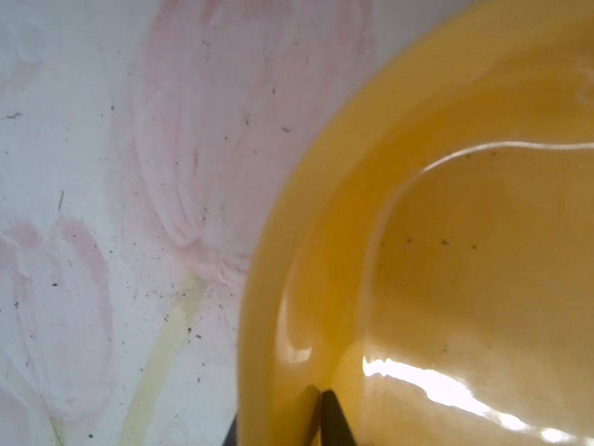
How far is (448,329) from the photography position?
0.10 metres

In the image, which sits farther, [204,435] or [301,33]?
[204,435]

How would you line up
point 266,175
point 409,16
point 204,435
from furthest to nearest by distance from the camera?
1. point 204,435
2. point 266,175
3. point 409,16

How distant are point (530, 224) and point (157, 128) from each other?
119 mm

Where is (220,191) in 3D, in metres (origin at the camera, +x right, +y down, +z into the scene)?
(-0.027, -0.011, 0.120)

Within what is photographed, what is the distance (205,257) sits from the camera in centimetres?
12.8

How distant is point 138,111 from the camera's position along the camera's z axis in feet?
0.40

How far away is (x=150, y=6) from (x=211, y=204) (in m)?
0.06

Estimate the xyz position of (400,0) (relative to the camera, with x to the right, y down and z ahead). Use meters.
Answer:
(0.027, -0.056, 0.092)

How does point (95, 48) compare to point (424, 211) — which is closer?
point (424, 211)

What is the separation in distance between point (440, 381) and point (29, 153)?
176 millimetres

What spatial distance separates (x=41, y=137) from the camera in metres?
0.14

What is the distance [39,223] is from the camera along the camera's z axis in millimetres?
149

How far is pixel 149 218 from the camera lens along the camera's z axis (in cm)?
13.2

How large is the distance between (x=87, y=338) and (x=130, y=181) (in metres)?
0.08

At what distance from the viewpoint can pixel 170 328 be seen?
0.460 feet

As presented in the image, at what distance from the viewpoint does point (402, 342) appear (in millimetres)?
108

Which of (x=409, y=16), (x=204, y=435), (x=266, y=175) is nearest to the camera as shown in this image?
(x=409, y=16)

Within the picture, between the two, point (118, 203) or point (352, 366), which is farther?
point (118, 203)

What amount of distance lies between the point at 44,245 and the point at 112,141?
62 millimetres

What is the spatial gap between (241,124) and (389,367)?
0.09 m

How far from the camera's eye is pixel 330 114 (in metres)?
0.10

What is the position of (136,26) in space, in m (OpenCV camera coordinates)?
(-0.055, -0.063, 0.116)
